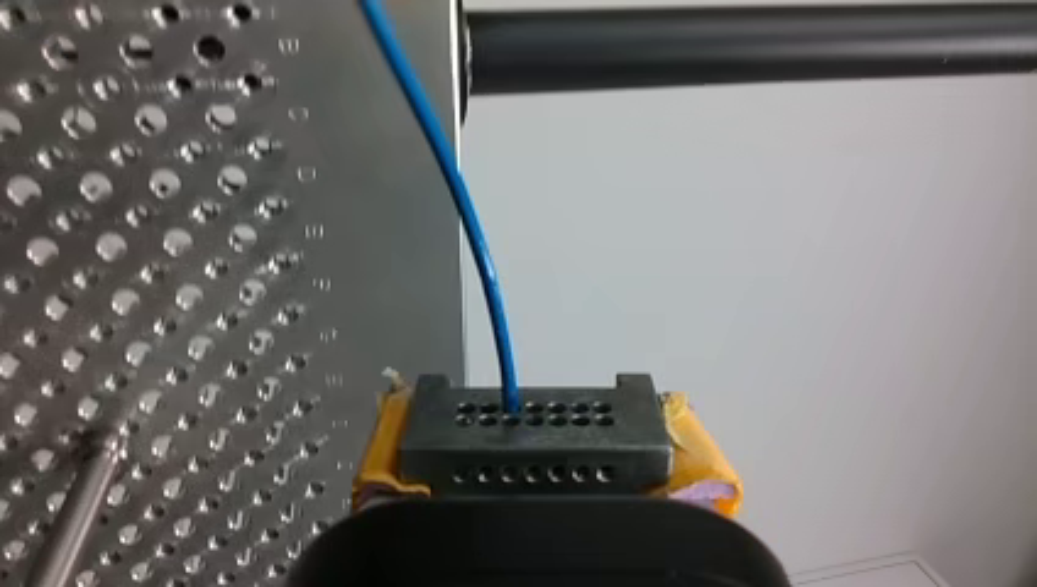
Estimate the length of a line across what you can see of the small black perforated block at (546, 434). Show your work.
Physical size ≈ 4.0 cm
Edge pixels: (404, 434), (666, 434)
Size in the image = 666 - 404 = 262 px
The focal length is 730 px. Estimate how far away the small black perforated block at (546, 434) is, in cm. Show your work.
Depth = focal length · physical size / size in the image = 730 · 4.0 / 262 = 11.1 cm
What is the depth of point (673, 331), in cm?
109.5
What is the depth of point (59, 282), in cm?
23.8
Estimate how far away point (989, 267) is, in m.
1.19
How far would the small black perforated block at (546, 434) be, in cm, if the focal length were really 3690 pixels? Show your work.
Depth = focal length · physical size / size in the image = 3690 · 4.0 / 262 = 56.3 cm
